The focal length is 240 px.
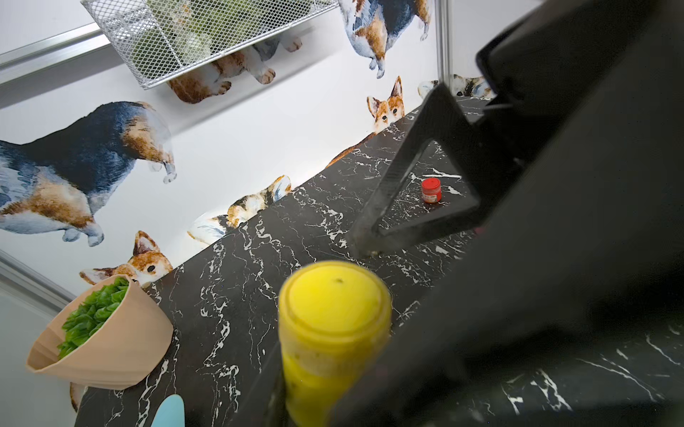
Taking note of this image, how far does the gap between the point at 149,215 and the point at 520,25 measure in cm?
68.1

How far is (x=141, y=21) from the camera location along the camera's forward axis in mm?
352

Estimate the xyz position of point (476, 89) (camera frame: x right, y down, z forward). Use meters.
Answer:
(0.466, -0.368, 0.786)

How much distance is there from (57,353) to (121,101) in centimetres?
40.5

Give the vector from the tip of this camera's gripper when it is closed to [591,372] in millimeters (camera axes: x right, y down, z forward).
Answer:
(248, 99, 136)

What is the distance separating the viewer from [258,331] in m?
0.379

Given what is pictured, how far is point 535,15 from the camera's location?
7.1 centimetres

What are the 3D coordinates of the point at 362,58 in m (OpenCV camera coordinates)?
(0.078, -0.402, 0.682)

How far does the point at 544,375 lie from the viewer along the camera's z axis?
0.787 ft

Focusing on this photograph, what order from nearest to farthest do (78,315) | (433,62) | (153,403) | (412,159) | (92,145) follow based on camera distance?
(153,403) < (412,159) < (78,315) < (92,145) < (433,62)

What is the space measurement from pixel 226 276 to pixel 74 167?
34.2cm

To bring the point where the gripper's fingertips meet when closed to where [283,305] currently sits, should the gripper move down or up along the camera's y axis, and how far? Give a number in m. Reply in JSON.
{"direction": "up", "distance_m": 0.027}

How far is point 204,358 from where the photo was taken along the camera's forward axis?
0.084m

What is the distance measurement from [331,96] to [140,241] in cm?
58.7

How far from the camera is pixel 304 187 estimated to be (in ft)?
2.170

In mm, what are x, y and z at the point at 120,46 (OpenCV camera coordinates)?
(-318, -225, 354)

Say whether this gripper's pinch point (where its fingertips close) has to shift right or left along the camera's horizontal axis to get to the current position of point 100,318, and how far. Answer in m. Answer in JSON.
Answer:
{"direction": "left", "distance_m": 0.326}

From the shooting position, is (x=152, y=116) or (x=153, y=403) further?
(x=152, y=116)

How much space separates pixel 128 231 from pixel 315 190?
17.04 inches

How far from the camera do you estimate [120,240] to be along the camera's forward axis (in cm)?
53.4

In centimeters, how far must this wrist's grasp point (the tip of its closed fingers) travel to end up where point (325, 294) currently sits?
4.3

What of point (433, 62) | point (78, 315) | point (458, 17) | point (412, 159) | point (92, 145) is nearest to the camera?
point (412, 159)

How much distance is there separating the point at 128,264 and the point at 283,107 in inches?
20.15

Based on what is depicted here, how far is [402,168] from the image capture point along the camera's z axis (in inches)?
4.16

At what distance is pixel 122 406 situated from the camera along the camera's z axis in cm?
35.7

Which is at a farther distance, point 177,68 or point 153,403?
point 177,68

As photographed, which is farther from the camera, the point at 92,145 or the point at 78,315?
the point at 92,145
